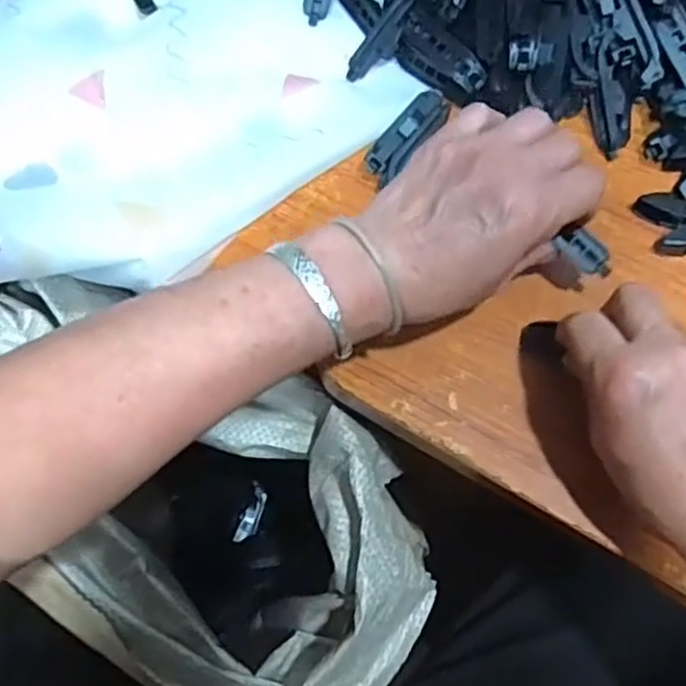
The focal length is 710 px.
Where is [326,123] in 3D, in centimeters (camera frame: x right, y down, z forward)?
(-1.1, -14.1, 45.3)

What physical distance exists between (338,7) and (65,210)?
0.777 ft

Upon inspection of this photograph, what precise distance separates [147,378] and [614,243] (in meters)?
0.28

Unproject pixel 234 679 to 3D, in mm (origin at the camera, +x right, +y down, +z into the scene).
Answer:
(-67, 209, 448)

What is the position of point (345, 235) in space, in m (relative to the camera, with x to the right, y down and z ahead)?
(0.001, -0.050, 0.328)

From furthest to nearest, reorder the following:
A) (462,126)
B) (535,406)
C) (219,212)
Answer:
(219,212) > (535,406) > (462,126)

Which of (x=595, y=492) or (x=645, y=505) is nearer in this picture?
(x=645, y=505)

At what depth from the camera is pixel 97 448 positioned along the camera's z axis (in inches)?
10.84

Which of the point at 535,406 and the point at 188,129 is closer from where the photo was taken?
the point at 535,406

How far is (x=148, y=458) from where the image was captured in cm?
29.3

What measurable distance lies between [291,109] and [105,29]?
13.5 centimetres

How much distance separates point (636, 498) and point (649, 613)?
0.587 ft

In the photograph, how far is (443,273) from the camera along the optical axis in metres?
0.33

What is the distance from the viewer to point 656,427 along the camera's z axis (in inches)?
11.65

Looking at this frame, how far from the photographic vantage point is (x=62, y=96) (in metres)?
0.45

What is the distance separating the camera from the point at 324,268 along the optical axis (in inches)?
12.54

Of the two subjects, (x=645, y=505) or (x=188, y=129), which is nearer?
(x=645, y=505)

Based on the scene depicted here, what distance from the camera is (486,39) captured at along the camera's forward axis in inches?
16.86

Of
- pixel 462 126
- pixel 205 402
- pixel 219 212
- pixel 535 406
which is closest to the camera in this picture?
pixel 205 402

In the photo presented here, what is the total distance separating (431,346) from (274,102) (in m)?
0.19

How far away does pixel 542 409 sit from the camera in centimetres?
39.1

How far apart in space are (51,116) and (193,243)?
0.13 meters

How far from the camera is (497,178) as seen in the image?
0.33m
